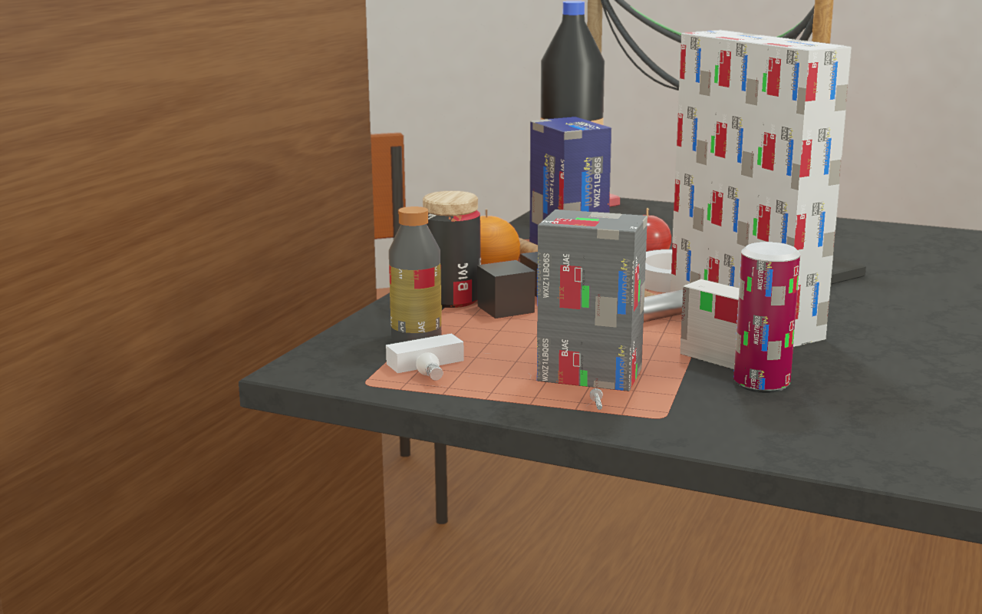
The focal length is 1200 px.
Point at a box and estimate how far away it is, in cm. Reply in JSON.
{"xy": [591, 298], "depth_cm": 111.6}
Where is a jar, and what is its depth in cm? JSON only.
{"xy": [456, 244], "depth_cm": 134.3}
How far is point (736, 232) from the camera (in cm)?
127.8
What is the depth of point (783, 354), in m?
1.116
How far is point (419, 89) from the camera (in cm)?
390.7
